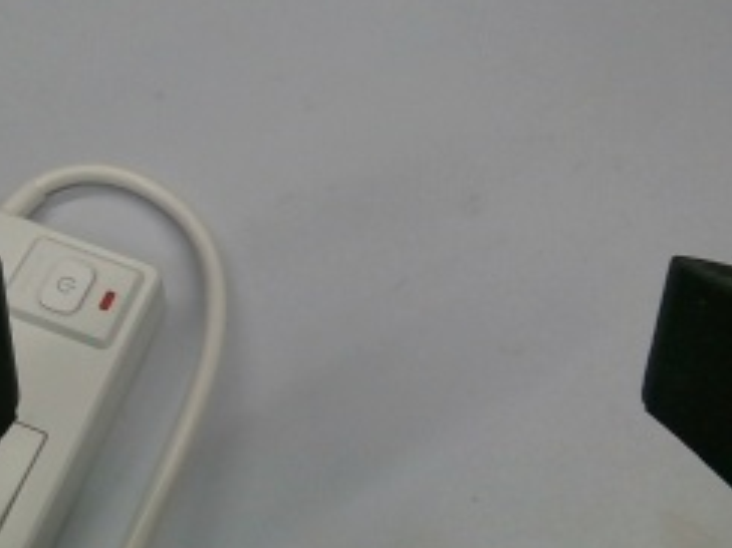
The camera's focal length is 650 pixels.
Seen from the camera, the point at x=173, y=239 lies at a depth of 0.238 m.
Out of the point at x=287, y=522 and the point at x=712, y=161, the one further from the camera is the point at x=712, y=161.
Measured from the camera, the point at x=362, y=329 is 0.237 m away.
